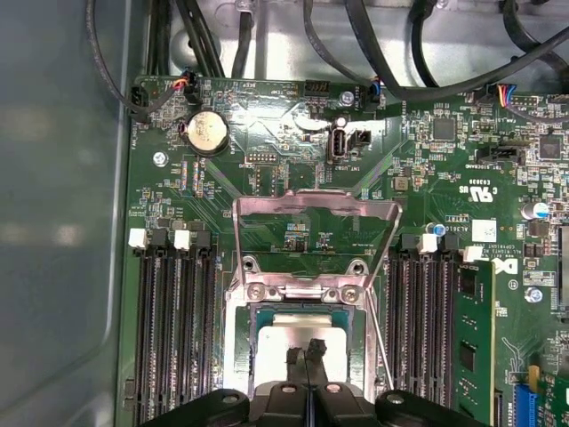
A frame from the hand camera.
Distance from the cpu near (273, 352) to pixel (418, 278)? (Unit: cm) 8.1
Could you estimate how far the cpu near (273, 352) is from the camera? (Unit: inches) 6.7
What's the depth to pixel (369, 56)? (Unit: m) 0.143
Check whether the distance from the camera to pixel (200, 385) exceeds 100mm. Yes.
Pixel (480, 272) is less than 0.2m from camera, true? Yes.
